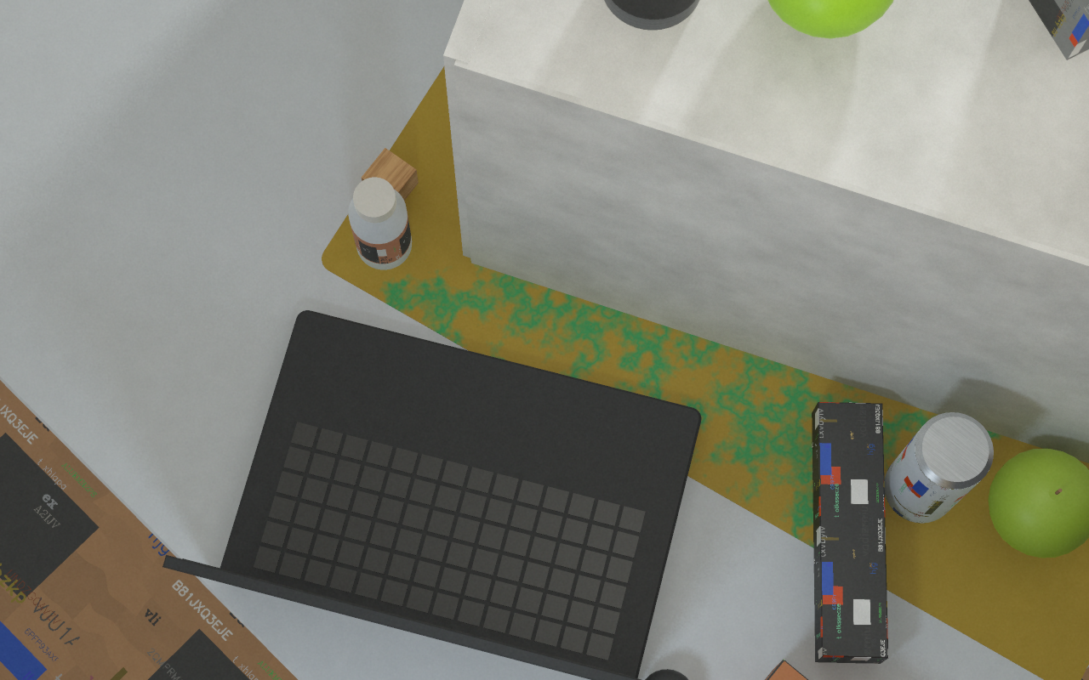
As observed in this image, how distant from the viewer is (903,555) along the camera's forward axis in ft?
4.907

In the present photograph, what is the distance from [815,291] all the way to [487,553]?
0.315m

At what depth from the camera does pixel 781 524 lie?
1.501m

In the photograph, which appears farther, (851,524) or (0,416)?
(0,416)

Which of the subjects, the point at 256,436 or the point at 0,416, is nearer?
the point at 256,436

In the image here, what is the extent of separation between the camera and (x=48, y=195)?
5.136ft

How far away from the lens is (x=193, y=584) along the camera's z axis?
6.980 feet

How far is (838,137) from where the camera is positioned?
3.868 feet

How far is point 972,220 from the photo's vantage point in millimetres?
1166

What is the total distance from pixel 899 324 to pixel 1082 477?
0.198 metres

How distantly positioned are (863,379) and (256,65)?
1.723ft

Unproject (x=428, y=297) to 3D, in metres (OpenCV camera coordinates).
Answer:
(-0.087, -0.032, 1.545)

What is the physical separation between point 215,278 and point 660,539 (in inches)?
15.27

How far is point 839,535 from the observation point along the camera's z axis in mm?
1463

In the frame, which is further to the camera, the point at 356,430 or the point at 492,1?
the point at 356,430

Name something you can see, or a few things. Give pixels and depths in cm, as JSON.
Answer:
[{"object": "can", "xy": [938, 467], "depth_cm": 137.6}, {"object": "box", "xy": [849, 533], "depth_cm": 146.4}]

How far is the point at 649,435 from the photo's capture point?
1.506 m

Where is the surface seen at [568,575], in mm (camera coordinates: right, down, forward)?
(17, 170, 1477)
